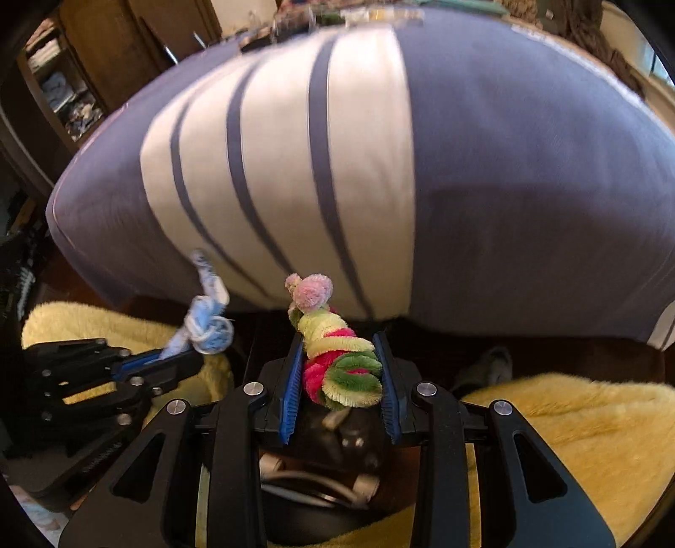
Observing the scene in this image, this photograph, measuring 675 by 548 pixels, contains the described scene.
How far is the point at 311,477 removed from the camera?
1.195 ft

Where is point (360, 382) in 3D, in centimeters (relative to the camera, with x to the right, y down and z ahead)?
(0.9, 3.9, 9.1)

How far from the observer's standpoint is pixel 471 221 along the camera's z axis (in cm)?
12.4

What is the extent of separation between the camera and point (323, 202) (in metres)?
0.14

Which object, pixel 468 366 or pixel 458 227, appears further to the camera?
pixel 468 366

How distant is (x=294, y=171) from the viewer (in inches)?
5.22

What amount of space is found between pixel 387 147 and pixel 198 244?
16.4 centimetres

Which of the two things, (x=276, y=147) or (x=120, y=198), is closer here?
(x=276, y=147)

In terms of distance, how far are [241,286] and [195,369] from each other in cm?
13.0

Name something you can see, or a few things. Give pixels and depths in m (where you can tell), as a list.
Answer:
- yellow fluffy rug (569,421)
- wooden wardrobe (105,42)
- dark bin (333,442): 0.424 m

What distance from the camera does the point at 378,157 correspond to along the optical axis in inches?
4.70

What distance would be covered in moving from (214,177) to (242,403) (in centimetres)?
13.4

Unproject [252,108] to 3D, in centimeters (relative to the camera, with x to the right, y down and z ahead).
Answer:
(-5.0, -10.0, 12.4)

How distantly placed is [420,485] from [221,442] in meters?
0.05

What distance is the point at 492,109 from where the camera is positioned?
0.312 feet

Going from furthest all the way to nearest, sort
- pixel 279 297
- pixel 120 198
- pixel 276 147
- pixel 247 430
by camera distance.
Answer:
pixel 279 297 > pixel 120 198 > pixel 276 147 > pixel 247 430

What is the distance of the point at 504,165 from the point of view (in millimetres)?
101

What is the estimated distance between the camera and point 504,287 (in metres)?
0.16
